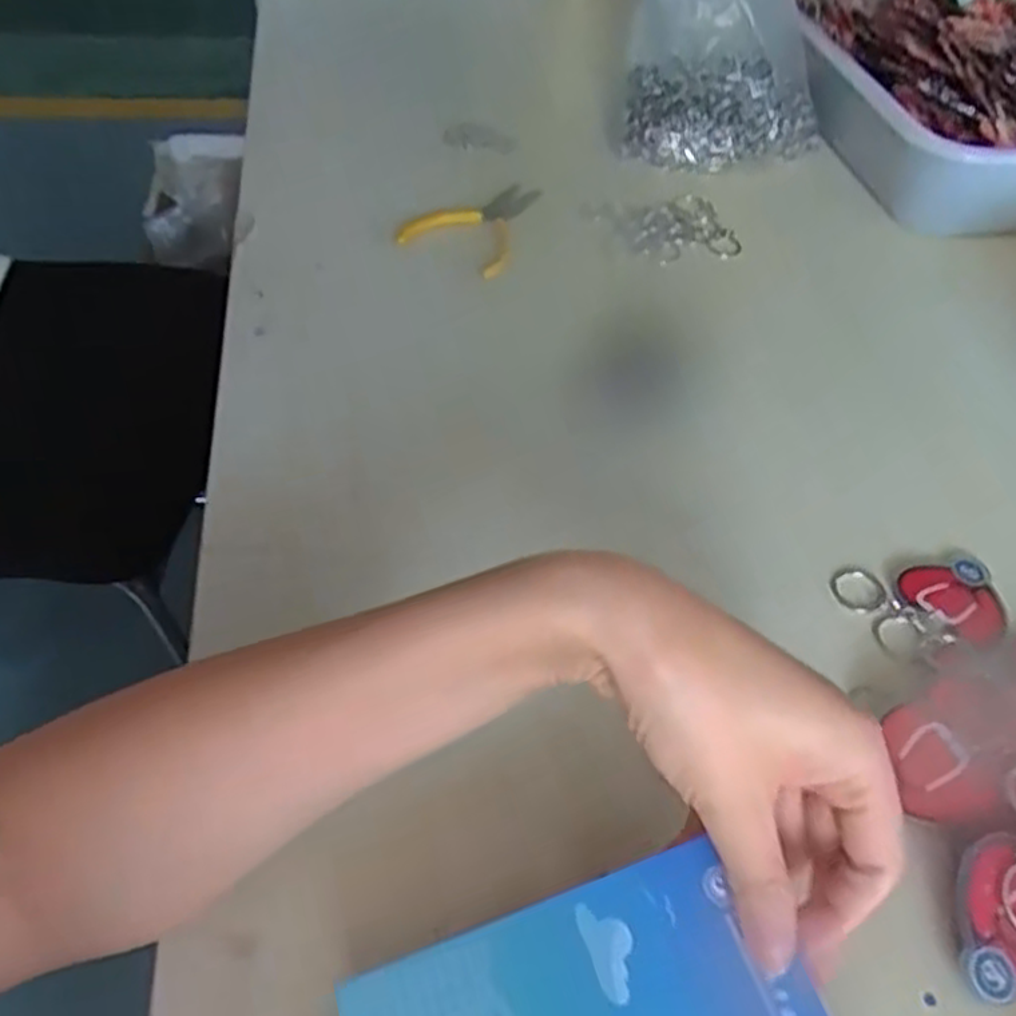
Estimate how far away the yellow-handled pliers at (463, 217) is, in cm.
58.7
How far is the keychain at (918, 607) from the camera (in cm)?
40.7
